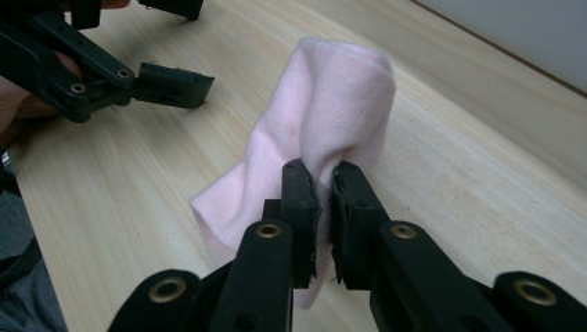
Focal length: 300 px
Tell me: the surface at column 497, row 157 or the pink cloth located at column 326, row 116, which is nearer the camera?
Answer: pink cloth located at column 326, row 116
Pick the farther one: the surface at column 392, row 209 or the surface at column 337, row 241.
Answer: surface at column 392, row 209
If I'm looking through this camera, how far away is the surface at column 344, row 264, in centimeters? Just the number.
Answer: 7.6
Need depth of the surface at column 494, row 64 from the camera. Measure in centimeters. Just the number.
Answer: 16.8
Which is nearest the camera out of the surface at column 262, row 29 and the surface at column 528, row 53?
Answer: surface at column 528, row 53
What is the distance between the pink cloth located at column 326, row 116 and the surface at column 528, row 53, measured point to point, in centimeters? Just the number.
Answer: 13.4
